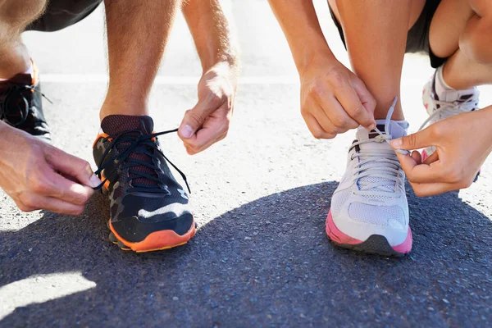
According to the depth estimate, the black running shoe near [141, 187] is 93 cm from the camera.
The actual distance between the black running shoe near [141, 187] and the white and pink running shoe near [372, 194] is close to 29 cm.
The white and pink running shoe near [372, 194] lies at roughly 93 cm from the camera.
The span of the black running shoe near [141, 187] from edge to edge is 10 cm.
